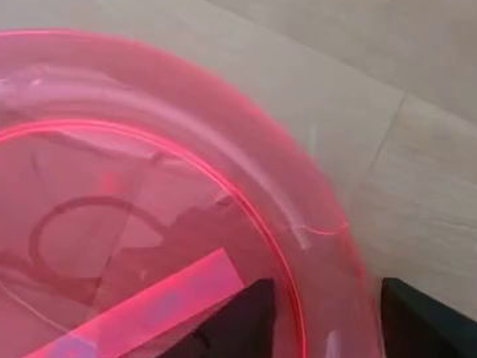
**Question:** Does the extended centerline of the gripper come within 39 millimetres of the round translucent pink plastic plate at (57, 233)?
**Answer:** no

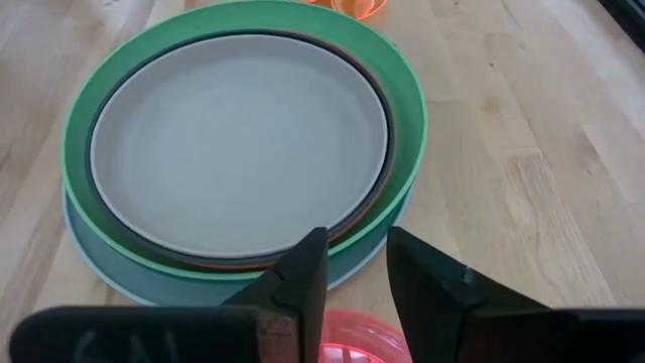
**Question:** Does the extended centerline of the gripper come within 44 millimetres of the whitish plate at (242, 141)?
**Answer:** no

